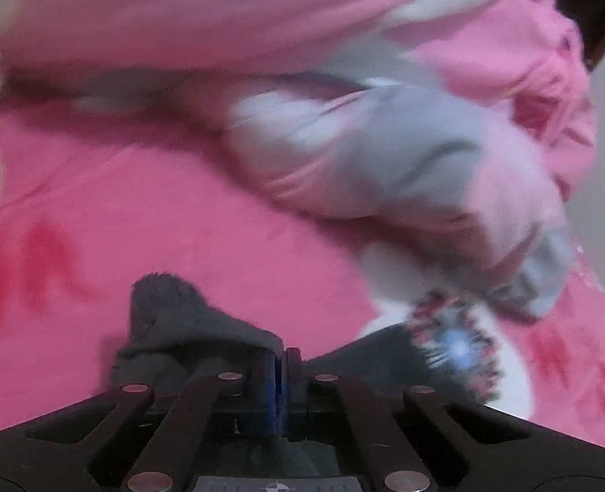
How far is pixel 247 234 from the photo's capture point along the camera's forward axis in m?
0.355

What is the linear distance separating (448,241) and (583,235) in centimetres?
152.0

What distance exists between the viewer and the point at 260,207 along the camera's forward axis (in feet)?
1.251

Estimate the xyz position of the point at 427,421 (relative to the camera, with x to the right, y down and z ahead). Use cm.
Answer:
(2.5, 3.5, 7.9)

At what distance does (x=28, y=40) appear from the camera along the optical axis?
255mm

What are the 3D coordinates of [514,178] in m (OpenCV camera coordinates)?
(0.178, -0.057, 0.331)

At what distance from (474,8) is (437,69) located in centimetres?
8.9

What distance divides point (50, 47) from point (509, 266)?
452 mm

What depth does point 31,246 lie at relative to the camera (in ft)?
0.828

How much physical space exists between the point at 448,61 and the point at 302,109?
7.74 inches

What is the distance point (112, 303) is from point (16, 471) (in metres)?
0.221

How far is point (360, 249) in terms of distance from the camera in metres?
0.408

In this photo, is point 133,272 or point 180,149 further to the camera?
point 180,149

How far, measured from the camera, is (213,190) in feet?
1.217

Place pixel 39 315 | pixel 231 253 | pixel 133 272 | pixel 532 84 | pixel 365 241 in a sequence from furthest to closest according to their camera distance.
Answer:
pixel 532 84, pixel 365 241, pixel 231 253, pixel 133 272, pixel 39 315

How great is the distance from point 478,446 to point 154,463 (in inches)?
2.19

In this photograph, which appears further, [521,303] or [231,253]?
[521,303]

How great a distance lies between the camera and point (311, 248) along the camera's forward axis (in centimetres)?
37.9

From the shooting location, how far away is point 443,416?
80 mm

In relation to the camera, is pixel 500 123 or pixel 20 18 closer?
pixel 20 18

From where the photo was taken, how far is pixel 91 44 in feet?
0.911

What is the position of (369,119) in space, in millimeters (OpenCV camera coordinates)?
(57, -107, 354)

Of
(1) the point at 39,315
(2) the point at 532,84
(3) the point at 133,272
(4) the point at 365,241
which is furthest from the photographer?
(2) the point at 532,84
